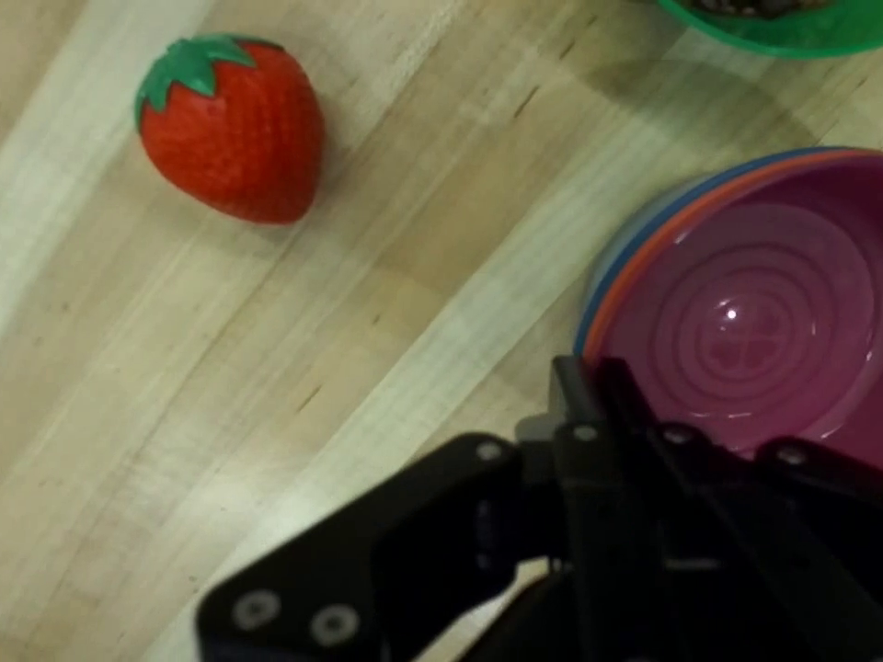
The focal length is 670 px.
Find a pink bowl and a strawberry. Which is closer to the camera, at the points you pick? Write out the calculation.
Pink bowl: at (830, 313), depth ~ 21.2 cm
Strawberry: at (229, 111), depth ~ 15.8 cm
Comparison: 15.8 < 21.2
Closer to the camera: strawberry
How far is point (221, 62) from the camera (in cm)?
15.8
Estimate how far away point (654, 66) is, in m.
0.199
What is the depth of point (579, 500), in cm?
9.8
